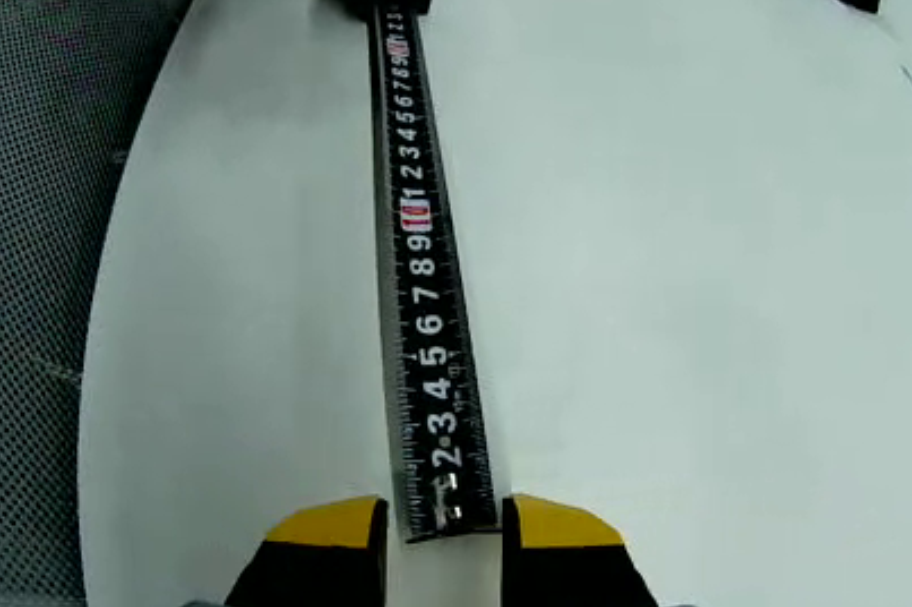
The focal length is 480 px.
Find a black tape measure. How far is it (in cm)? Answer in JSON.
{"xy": [435, 420], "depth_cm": 13.2}
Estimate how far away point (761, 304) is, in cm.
14.8
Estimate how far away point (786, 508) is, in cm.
11.5
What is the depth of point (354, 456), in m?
0.134
